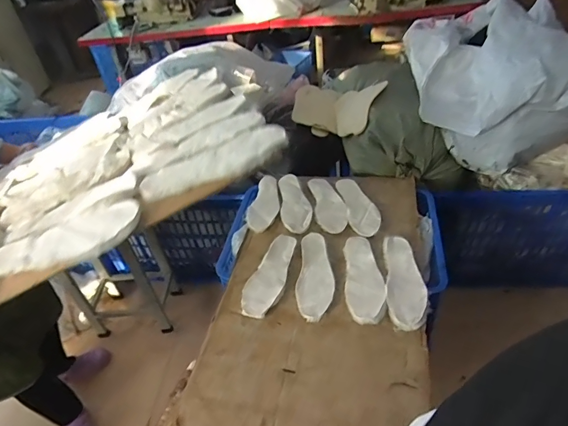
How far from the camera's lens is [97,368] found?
4.968 ft

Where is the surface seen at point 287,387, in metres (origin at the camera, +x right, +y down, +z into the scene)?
(0.007, 0.346, 0.781)

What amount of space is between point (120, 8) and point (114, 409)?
83.96 inches

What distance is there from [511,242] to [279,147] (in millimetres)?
1172

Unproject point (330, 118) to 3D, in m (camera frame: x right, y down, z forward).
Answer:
(0.175, -0.355, 1.477)

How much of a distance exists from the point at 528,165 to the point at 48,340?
5.426 feet

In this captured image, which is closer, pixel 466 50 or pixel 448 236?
pixel 466 50

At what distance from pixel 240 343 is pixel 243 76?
890mm

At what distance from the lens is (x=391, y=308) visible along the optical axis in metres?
0.87

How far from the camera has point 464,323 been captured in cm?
167.6

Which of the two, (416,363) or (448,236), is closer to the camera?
(416,363)

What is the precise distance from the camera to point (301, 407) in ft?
2.47

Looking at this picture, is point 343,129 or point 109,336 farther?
point 109,336

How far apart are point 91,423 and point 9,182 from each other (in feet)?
3.04

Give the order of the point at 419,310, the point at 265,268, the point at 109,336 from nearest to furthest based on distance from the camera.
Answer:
the point at 419,310 → the point at 265,268 → the point at 109,336

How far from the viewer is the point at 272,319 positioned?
2.966ft

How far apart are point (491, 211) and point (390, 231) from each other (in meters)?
0.49

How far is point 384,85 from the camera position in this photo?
52.49 inches

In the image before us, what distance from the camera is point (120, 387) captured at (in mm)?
1465

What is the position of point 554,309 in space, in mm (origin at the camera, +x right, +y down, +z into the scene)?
(1111, 394, 1614)

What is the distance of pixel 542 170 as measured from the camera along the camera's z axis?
125.2cm

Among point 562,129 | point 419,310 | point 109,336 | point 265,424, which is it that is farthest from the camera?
point 109,336

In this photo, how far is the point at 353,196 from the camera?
1.19 m
